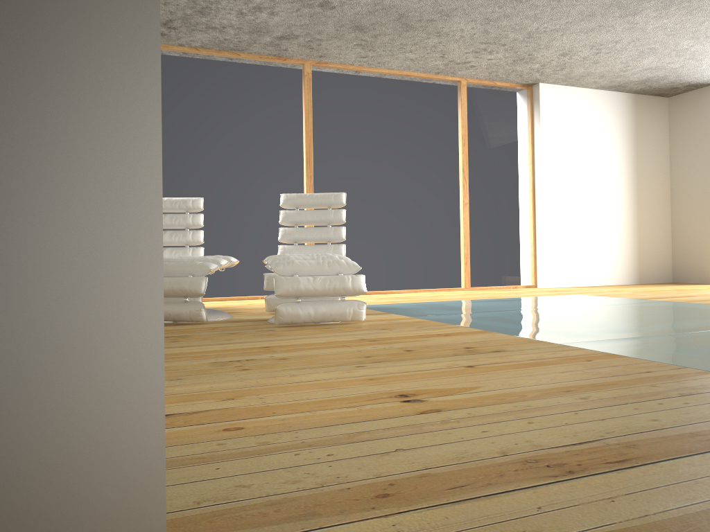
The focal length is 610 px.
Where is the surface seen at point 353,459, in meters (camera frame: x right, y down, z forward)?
(0.00, 0.43, 1.25)

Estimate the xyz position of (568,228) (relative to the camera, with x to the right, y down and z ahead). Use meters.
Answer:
(2.59, -0.23, 7.45)

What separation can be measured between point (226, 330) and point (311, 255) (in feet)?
2.85

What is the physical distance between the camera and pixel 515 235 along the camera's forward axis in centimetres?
733

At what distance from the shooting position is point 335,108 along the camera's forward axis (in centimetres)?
648

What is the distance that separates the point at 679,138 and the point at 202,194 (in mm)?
6109

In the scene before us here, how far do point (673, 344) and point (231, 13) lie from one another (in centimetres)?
415

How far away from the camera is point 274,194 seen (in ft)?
20.4

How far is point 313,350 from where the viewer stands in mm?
2712

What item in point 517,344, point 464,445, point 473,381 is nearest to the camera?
point 464,445

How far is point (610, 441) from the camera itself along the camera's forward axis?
4.41 ft

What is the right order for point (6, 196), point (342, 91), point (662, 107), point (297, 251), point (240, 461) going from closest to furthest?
point (6, 196) → point (240, 461) → point (297, 251) → point (342, 91) → point (662, 107)

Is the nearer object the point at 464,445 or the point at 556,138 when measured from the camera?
the point at 464,445

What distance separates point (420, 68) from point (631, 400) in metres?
5.53

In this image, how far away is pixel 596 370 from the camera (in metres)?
2.16

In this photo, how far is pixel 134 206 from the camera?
51 centimetres

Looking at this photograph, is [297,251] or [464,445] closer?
[464,445]

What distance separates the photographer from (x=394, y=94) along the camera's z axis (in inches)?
266

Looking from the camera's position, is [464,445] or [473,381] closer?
[464,445]

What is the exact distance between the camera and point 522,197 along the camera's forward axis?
738 centimetres

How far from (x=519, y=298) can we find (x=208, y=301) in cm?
293

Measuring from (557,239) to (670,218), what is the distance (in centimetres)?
189

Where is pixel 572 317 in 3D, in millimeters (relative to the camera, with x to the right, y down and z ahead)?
(1388, 448, 3926)
